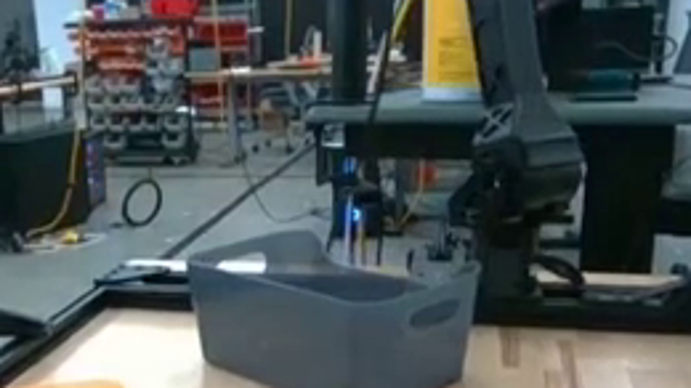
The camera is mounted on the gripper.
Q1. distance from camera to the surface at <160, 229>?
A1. 3714 mm

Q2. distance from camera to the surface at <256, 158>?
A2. 4804 mm

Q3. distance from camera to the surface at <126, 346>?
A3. 723 mm

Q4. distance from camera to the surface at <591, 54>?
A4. 1104 mm

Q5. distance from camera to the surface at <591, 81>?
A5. 1113 mm

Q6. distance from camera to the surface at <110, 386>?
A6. 449 mm

